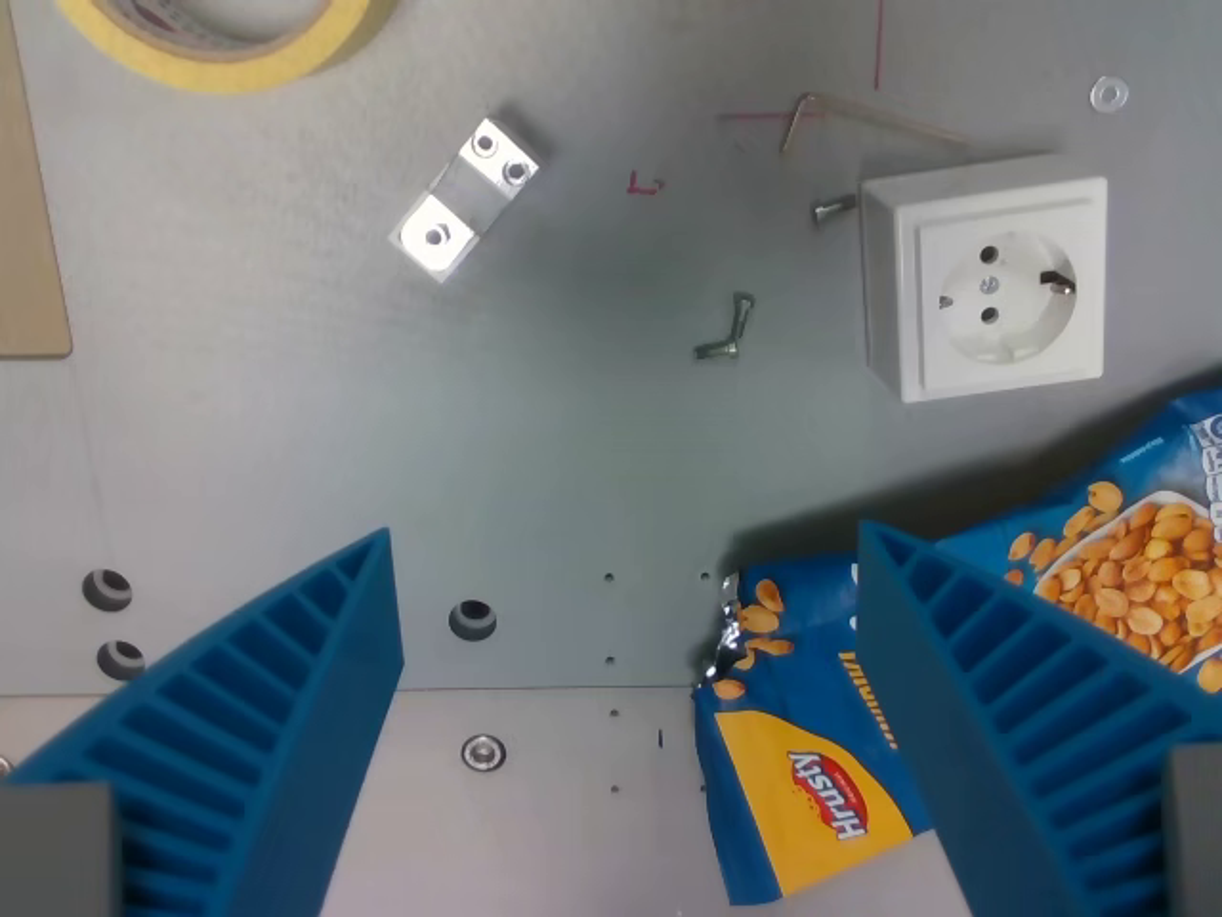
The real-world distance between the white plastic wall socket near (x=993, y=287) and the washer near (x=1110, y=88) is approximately 7.5 cm.
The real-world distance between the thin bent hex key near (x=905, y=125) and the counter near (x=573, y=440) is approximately 15.2 cm.
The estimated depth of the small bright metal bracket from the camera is 35.6 cm.
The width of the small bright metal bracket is 2.2 cm.
